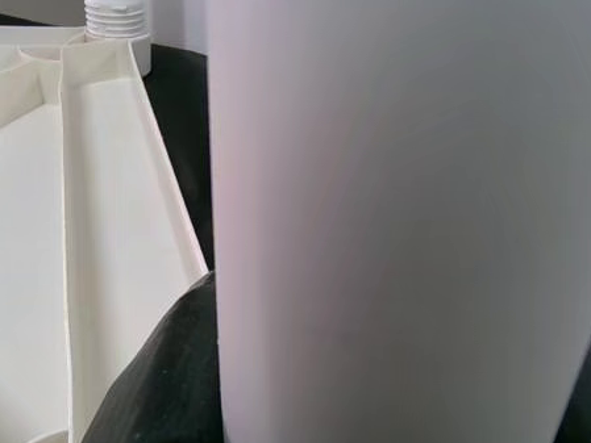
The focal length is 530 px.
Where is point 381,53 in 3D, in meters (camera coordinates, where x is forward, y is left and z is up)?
(0.048, -0.008, 0.015)

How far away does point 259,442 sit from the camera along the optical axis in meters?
0.055

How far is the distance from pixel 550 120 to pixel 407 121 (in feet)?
0.043

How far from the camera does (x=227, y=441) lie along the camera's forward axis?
0.058 metres

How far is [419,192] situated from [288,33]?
2.0cm

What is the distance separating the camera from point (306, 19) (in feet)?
0.160

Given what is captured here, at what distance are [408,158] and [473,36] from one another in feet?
0.040

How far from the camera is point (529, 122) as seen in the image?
4.9 cm

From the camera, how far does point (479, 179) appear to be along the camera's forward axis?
0.169ft

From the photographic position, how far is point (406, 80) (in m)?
0.049

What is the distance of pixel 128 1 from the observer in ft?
1.475

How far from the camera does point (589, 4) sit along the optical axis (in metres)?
0.045

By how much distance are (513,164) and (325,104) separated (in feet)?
0.062

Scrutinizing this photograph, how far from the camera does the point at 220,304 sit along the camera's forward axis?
0.056 meters

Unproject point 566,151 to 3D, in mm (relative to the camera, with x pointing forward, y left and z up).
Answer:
(50, -26, 7)

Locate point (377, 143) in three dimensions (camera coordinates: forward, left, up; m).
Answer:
(0.051, -0.008, 0.007)
